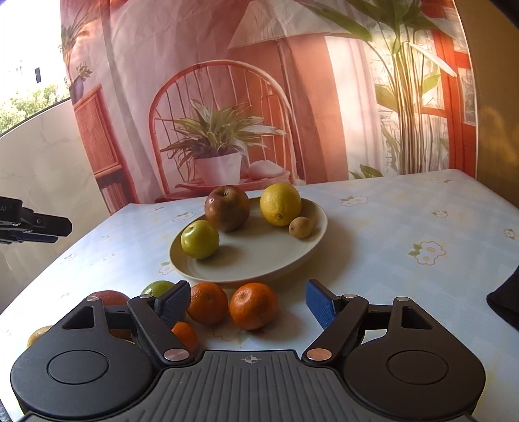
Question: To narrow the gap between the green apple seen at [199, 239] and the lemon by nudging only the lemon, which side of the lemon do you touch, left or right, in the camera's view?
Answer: right

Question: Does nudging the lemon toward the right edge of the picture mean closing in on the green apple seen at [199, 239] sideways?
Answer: no

